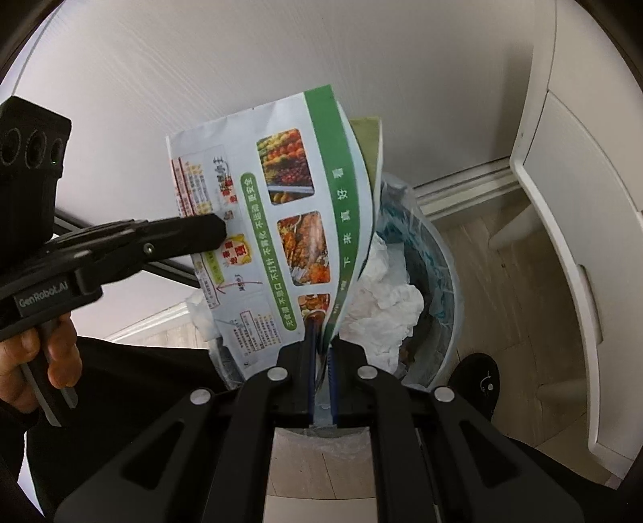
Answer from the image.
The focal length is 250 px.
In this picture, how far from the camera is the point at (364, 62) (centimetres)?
20.6

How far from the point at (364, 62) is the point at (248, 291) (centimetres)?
27.5

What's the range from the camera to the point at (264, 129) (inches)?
4.7

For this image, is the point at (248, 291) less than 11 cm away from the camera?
nope

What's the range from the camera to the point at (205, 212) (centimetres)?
12.5

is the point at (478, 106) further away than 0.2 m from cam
yep

